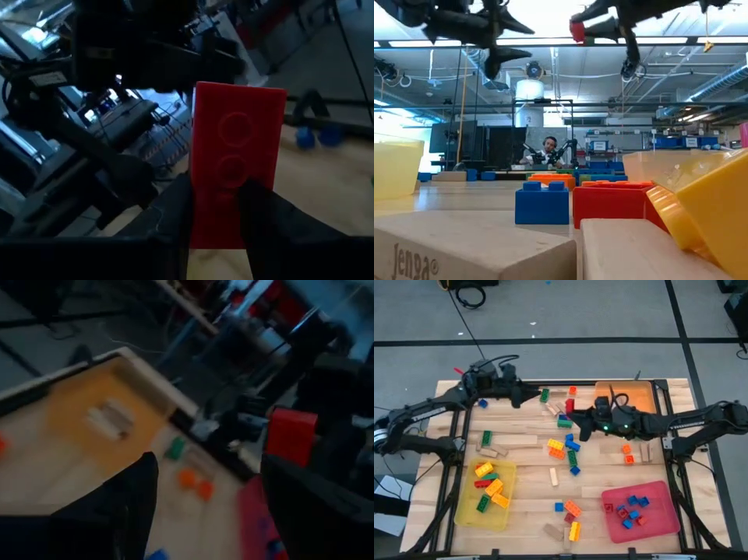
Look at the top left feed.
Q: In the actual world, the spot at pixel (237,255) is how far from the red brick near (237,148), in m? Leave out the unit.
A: 0.379
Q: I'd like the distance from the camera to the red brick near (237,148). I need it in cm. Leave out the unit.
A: 9.0
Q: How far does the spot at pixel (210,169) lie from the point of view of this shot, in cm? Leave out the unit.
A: 9.2
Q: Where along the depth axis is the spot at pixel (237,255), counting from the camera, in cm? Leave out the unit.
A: 41.4
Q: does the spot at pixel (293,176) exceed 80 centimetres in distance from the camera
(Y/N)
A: N
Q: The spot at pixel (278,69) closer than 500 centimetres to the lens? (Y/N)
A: Y
